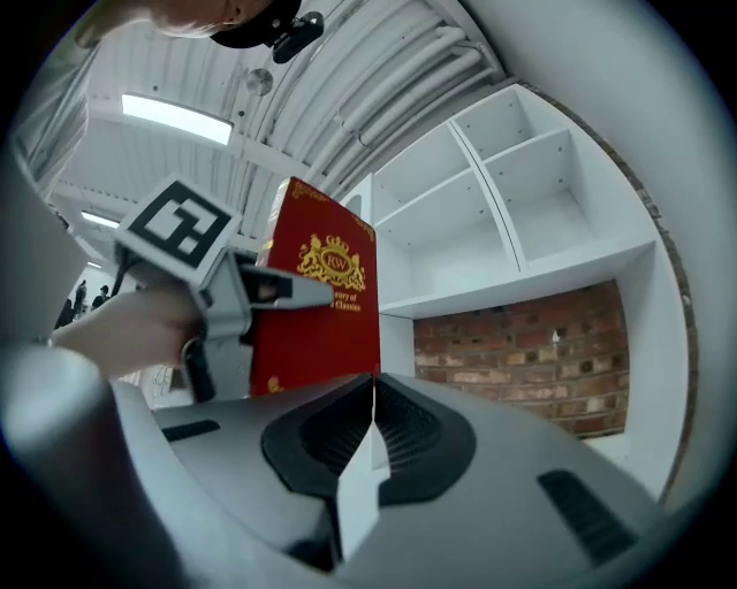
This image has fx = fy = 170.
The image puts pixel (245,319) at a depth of 9.6cm.
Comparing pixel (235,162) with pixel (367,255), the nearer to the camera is pixel (367,255).
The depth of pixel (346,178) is 141.3cm.
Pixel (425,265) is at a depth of 70.6cm.
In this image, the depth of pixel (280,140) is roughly 125.1cm.
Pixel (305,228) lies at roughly 18.1cm from the camera.
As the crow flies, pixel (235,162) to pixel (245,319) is 236.3cm.
